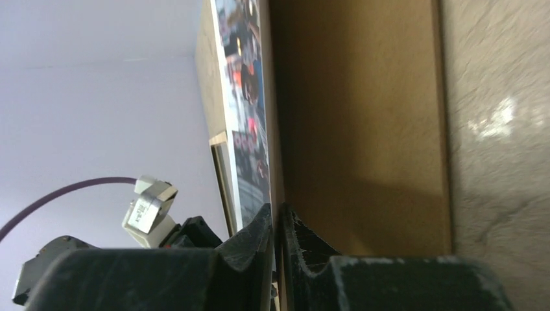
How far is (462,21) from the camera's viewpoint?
0.239ft

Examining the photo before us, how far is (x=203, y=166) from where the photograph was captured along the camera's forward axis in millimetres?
924

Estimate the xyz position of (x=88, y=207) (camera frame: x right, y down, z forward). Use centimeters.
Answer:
(-56.9, 14.1, 82.7)

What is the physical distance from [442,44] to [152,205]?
0.267 meters

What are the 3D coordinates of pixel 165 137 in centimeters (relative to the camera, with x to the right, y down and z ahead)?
(-35.9, -7.1, 88.1)

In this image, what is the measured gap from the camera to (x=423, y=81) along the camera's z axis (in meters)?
0.088

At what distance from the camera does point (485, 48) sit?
0.226 ft

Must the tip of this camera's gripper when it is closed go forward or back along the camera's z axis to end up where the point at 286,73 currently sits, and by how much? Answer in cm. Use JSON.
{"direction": "forward", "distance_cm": 3.7}

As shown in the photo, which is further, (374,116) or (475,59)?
(374,116)

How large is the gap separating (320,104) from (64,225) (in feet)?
3.125

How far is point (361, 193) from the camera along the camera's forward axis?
0.134 metres

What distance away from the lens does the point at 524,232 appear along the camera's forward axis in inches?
2.67

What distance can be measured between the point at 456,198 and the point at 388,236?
4.2 cm

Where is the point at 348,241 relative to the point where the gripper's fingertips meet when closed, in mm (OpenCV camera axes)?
(39, 19, 6)

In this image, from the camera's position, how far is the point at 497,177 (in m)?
0.072

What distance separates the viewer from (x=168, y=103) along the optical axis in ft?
2.874

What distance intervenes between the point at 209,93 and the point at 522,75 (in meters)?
0.671

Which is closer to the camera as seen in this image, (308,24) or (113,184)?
(308,24)

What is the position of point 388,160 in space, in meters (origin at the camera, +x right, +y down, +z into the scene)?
(0.043, 0.000, 0.111)

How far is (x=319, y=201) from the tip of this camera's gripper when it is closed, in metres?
0.040

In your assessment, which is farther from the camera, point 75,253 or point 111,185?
point 111,185

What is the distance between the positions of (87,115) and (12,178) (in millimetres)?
256

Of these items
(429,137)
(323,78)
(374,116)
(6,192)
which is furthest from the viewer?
(6,192)

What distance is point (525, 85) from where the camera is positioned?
0.205 ft

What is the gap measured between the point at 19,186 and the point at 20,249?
18.0 centimetres

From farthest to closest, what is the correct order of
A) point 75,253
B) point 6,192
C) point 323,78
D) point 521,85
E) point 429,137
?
point 6,192 > point 323,78 > point 429,137 > point 521,85 > point 75,253

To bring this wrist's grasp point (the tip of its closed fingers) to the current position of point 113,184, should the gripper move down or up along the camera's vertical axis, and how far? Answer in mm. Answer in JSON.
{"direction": "down", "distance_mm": 49}
